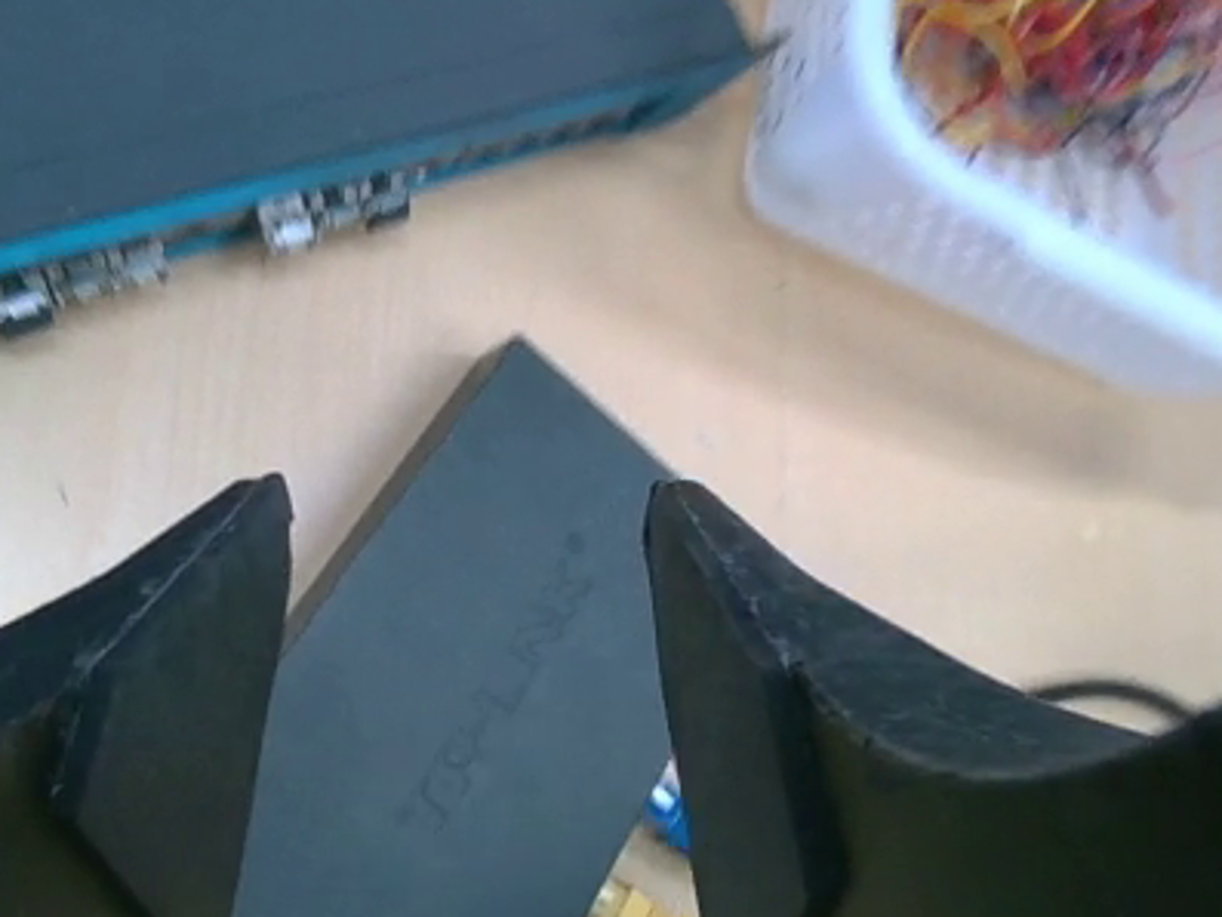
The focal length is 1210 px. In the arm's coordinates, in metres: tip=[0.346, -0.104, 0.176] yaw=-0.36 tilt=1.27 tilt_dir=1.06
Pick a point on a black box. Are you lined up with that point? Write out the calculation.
Black box: at (478, 755)
Where the gripper would land if it went straight down: (234, 626)
Gap right in the image ≈ 0.065 m
Gap up in the image ≈ -0.023 m
Image right, in the arm's axes = (cos(yaw), sin(yaw)) = (cos(-0.36), sin(-0.36)) = (0.936, -0.352)
Image up, in the arm's axes = (-sin(yaw), cos(yaw)) = (0.352, 0.936)
Move = gap right × image right + gap up × image up = 0.065 × (0.936, -0.352) + (-0.023) × (0.352, 0.936) = (0.053, -0.044) m
Target = tip + move = (0.346, -0.104) + (0.053, -0.044) = (0.399, -0.148) m
Length of the move = √(0.053² + (-0.044)²) = 0.069 m
Lined up (within 0.02 m)? 0.069 ≥ 0.02, so no
